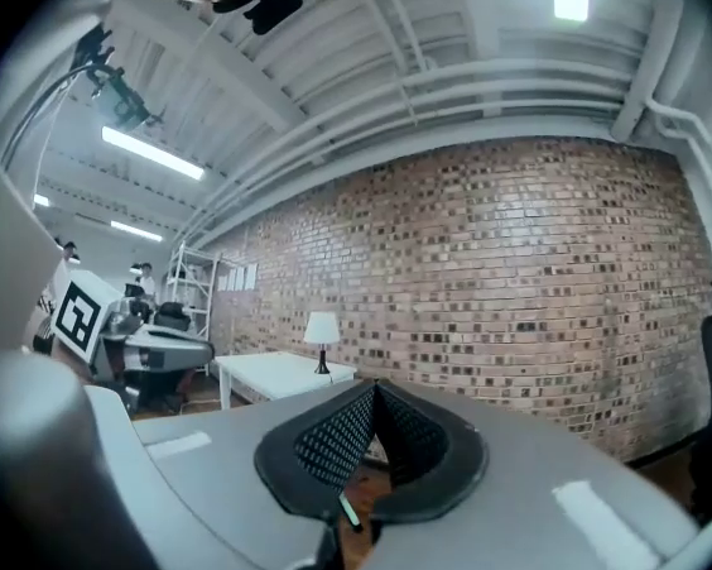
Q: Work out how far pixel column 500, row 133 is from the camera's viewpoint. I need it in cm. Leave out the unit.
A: 93.9
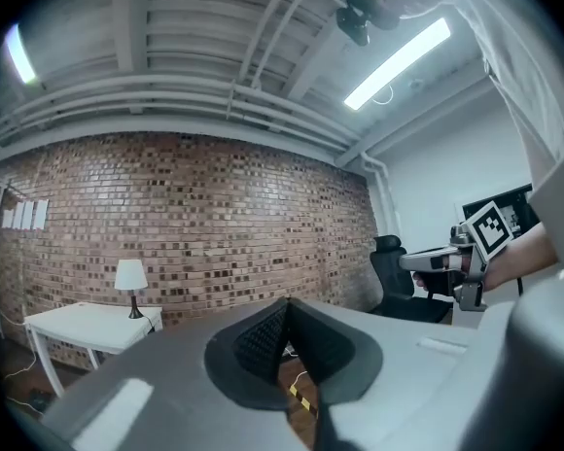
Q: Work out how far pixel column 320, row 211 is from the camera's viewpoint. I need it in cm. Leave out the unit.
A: 175.5
